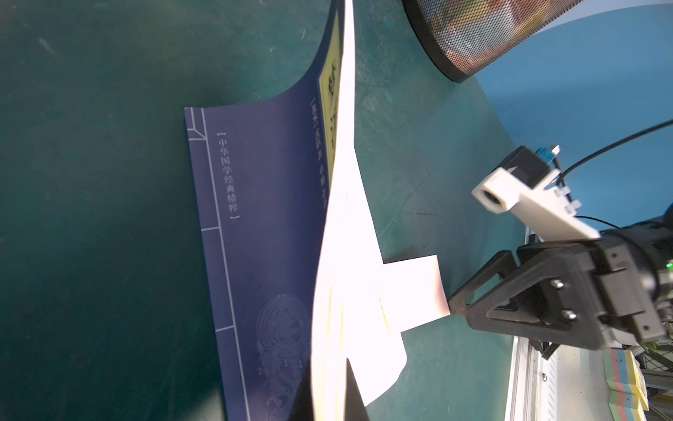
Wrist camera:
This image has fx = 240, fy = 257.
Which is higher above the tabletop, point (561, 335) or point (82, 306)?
Point (561, 335)
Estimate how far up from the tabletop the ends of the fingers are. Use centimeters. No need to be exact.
5 centimeters
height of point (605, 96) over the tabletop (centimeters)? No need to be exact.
12 centimeters
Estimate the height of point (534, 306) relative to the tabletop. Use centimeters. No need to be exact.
6 centimeters
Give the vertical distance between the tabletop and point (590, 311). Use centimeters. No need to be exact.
10 centimeters
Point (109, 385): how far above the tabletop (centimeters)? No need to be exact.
0 centimeters
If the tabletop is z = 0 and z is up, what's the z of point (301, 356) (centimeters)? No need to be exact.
2 centimeters
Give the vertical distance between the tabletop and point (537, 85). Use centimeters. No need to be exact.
6 centimeters
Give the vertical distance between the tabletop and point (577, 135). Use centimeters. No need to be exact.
8 centimeters
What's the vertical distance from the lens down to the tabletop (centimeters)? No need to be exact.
14 centimeters
